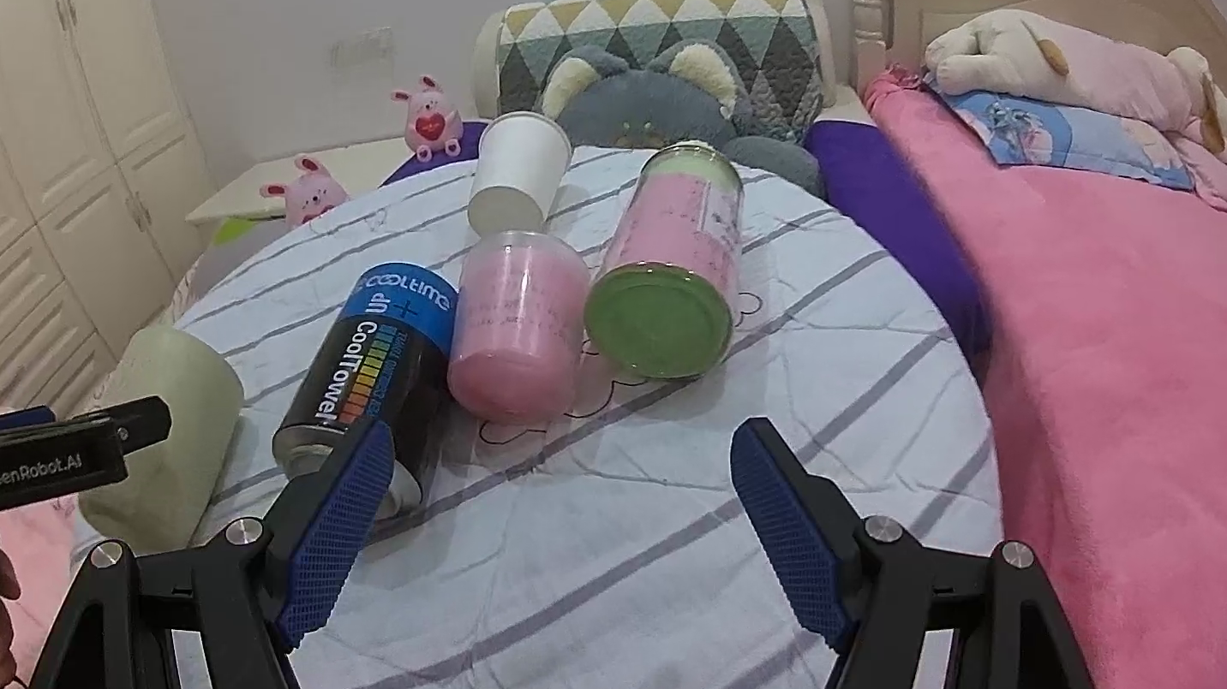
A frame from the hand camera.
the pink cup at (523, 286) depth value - 0.228 metres
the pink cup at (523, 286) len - 0.087 metres
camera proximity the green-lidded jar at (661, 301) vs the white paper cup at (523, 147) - The green-lidded jar
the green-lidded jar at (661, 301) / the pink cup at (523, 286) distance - 0.059 metres
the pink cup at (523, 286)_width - 0.056 metres
